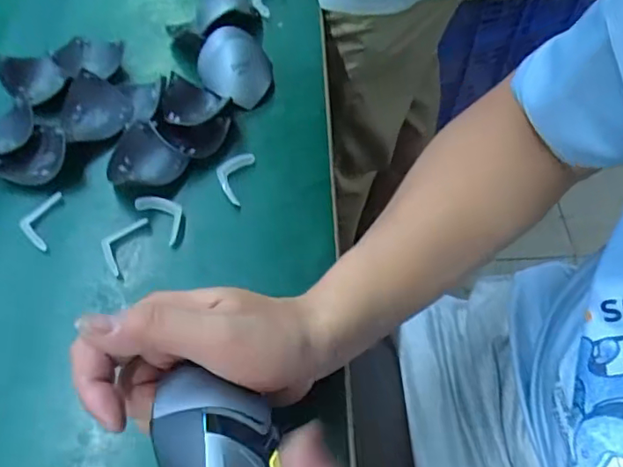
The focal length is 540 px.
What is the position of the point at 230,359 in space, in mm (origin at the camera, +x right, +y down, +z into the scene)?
(-38, 59, 252)

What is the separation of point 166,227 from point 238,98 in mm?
130

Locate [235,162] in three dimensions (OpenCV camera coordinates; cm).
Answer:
(-5.9, -5.6, 42.3)

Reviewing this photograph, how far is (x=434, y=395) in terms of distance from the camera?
1.496ft

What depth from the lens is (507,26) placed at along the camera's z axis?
3.305 feet

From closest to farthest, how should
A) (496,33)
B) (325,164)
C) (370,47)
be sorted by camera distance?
(325,164)
(370,47)
(496,33)

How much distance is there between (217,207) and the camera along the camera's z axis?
0.407m

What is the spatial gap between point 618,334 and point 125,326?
0.275 metres

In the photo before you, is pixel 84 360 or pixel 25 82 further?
pixel 25 82

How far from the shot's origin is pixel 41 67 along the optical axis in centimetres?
47.3

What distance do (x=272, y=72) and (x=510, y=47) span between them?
759mm

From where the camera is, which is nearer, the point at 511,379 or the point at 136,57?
the point at 511,379

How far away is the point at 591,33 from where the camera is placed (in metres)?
0.294

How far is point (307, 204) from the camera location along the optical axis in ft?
1.392

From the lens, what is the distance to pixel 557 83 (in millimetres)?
313

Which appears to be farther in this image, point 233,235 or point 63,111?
point 63,111

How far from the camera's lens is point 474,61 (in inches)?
41.43

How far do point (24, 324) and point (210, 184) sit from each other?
16.5 centimetres

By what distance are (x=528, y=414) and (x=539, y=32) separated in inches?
35.23

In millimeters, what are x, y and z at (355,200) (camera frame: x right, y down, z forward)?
(66, -50, 809)

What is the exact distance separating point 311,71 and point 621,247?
0.958 ft

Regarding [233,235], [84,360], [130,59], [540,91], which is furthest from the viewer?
[130,59]

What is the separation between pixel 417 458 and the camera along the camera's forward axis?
1.454 ft
